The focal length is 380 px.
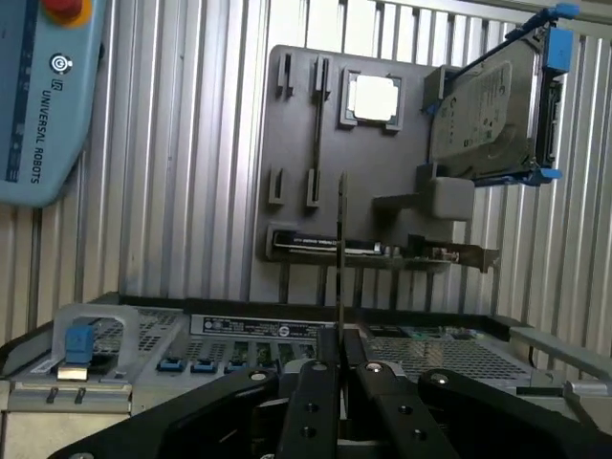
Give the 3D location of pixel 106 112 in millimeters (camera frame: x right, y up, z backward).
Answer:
(-191, 117, -360)

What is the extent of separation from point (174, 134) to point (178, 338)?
19.6 centimetres

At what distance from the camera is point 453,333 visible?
14.76 inches

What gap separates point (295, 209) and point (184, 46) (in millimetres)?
195

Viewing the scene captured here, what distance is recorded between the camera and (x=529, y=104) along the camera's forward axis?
255mm

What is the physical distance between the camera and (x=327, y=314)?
38.2cm

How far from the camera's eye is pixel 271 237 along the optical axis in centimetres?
34.3

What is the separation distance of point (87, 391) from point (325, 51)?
35.4 centimetres

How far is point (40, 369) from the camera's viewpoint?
21.4cm

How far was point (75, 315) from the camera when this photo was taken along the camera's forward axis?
0.226m

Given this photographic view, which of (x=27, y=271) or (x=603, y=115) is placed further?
(x=603, y=115)

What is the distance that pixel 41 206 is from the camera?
1.067 feet

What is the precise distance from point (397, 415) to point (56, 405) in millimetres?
205

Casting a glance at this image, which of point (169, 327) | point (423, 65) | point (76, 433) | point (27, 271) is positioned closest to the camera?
point (76, 433)

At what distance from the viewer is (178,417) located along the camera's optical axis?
84 millimetres

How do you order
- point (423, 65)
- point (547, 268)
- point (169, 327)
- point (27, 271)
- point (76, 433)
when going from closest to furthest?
point (76, 433)
point (169, 327)
point (27, 271)
point (423, 65)
point (547, 268)

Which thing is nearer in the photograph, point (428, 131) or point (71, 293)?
point (71, 293)

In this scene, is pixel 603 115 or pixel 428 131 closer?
pixel 428 131

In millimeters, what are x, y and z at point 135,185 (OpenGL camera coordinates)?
(-165, 47, -364)

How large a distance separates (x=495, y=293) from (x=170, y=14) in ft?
1.477

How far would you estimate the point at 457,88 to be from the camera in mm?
347

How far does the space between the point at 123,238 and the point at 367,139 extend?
263 mm

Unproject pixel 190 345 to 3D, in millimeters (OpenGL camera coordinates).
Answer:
(-101, -99, -332)
